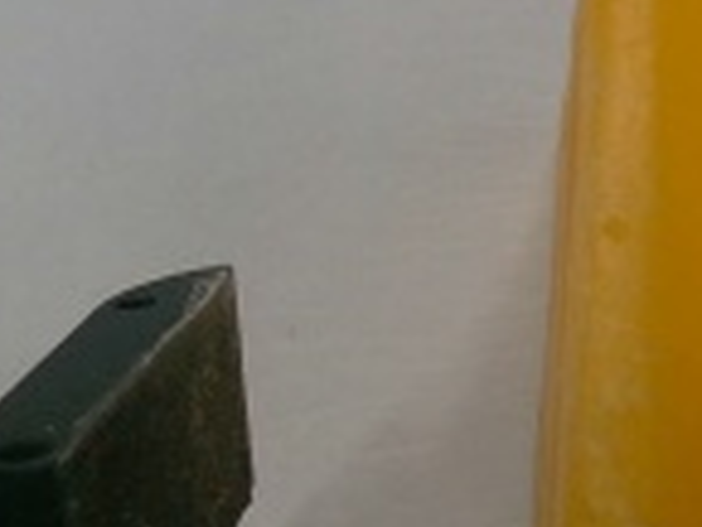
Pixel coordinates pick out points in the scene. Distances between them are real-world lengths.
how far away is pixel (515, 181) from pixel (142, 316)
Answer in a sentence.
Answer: The actual distance between pixel (142, 316) and pixel (515, 181) is close to 7.3 cm.
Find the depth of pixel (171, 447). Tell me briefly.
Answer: Pixel (171, 447) has a depth from the camera of 9.3 cm.
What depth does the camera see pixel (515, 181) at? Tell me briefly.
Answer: The range from the camera to pixel (515, 181) is 15.5 cm.
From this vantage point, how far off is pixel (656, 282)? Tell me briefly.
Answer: The range from the camera to pixel (656, 282) is 7.8 cm.
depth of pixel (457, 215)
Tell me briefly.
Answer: Along the camera's viewing axis, pixel (457, 215) is 15.4 cm out.
